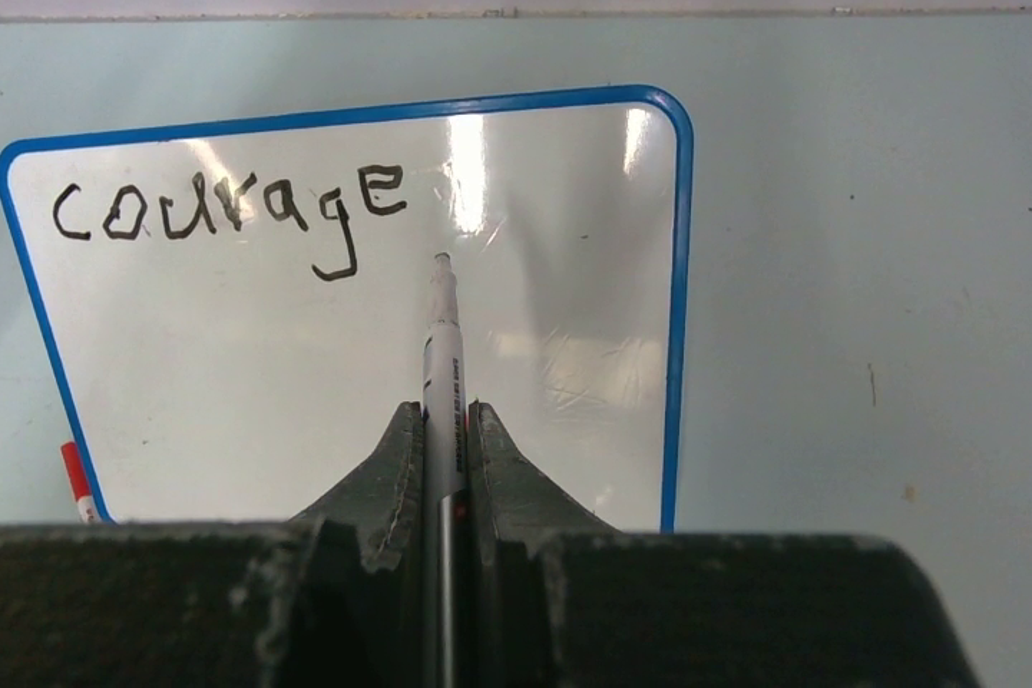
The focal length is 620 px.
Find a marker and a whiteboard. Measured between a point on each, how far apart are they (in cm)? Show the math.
Marker: pixel (445, 412), depth ≈ 13.3 cm
Whiteboard: pixel (230, 242), depth ≈ 26.5 cm
Offset in the image plane ≈ 11.1 cm
Depth offset = 26.5 − 13.3 = 13.2 cm
Straight-line distance = √(offset in the image plane² + depth offset²) = √(11.1² + 13.2²) = 17.2 cm
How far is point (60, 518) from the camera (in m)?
0.373
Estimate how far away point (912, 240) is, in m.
0.366
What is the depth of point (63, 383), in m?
0.309
